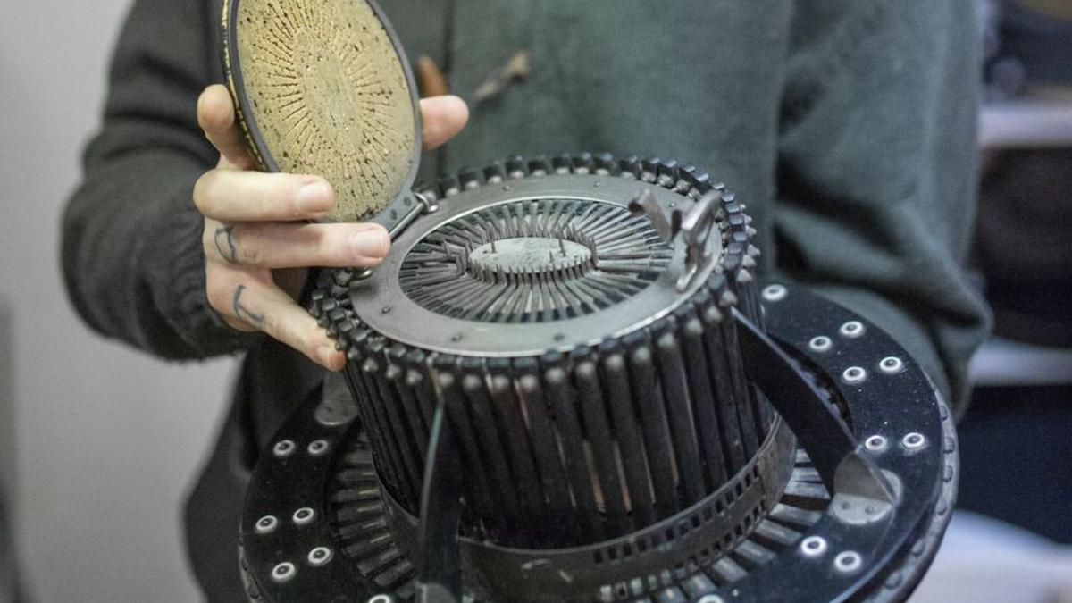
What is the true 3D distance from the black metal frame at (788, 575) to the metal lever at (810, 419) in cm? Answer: about 7.1cm
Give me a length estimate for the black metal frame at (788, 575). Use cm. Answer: about 31.7cm
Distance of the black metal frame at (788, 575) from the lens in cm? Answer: about 69.6cm
